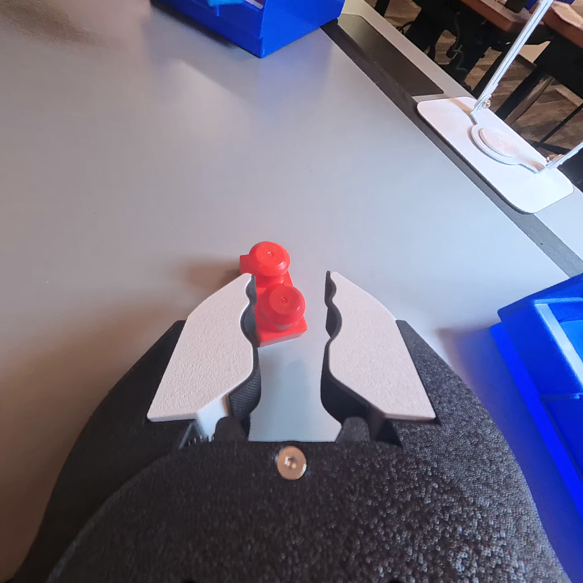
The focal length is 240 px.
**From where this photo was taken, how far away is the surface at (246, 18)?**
11.5 in

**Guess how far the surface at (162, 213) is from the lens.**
7.7 in

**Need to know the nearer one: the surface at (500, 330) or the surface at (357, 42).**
The surface at (500, 330)

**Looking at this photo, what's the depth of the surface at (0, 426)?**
4.8 in

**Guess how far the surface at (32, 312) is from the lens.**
5.8 in

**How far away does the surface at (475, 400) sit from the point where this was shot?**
2.6 in

